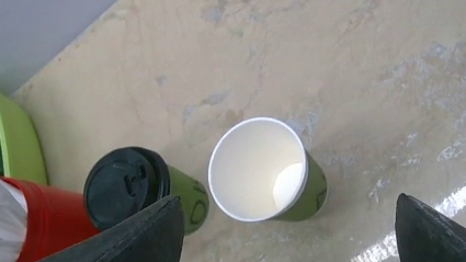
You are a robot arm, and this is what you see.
**I'm aiming for the black lid at (127, 179): left or right from here?
(A) left
(B) right**
A

**how much further forward from the fingertips to the red cup
(A) 1.1 inches
(B) 2.4 inches
(C) 5.0 inches
(D) 0.5 inches**
C

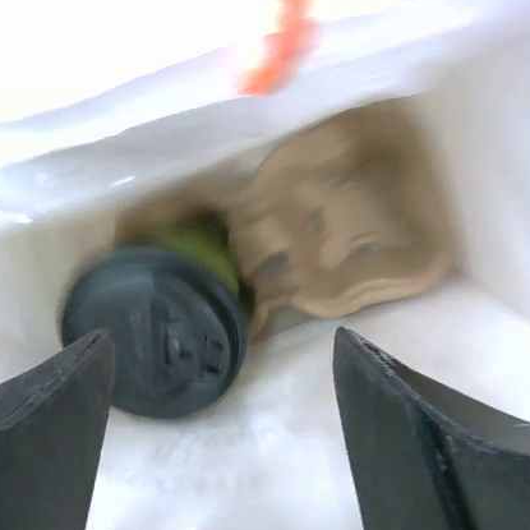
**I'm aiming for the black lid: left or right from here?
(A) right
(B) left**
B

**how much further forward from the fingertips to the black lid
(A) 2.0 inches
(B) 4.4 inches
(C) 3.0 inches**
A

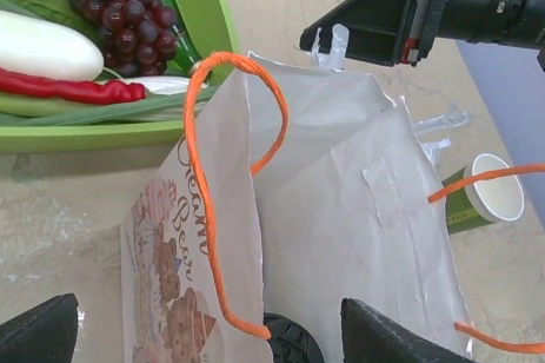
**I'm aiming for the black lid: left or right from here?
(A) left
(B) right**
B

**how much further forward from the fingertips to the black lid
(A) 1.3 inches
(B) 0.3 inches
(C) 2.7 inches
(D) 0.7 inches**
C

